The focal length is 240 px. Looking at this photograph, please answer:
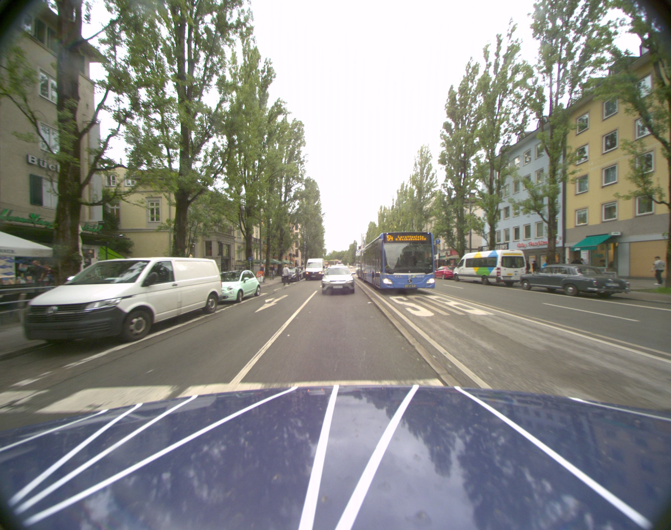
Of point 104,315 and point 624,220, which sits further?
point 624,220

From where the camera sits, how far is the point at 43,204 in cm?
1306

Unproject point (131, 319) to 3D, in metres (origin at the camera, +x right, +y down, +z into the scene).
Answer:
(-4.54, 1.15, 5.20)

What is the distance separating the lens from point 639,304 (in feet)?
31.9

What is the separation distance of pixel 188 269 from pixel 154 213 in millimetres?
23365

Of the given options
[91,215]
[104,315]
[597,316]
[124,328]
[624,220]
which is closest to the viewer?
[104,315]

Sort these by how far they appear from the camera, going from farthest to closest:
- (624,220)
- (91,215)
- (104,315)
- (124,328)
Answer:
(624,220) > (91,215) > (124,328) > (104,315)

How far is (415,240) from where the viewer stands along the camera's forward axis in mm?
11189

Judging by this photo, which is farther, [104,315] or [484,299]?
[484,299]

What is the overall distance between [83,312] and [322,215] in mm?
65546

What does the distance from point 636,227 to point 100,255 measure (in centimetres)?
3859

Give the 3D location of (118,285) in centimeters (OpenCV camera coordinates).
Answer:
(-495, 39, 535)

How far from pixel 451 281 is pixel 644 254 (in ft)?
42.1

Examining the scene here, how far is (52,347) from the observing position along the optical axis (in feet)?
14.1

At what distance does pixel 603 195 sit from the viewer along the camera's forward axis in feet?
65.0

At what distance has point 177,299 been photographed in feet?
21.5

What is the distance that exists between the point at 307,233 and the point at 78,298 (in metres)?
62.5

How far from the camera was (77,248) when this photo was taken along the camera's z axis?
8954 mm

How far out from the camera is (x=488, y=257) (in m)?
17.4

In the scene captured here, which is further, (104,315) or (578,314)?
(578,314)

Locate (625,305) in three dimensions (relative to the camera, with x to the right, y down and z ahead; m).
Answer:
(11.73, 1.54, 9.59)

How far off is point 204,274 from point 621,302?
666 inches

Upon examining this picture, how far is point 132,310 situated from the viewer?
5162 millimetres
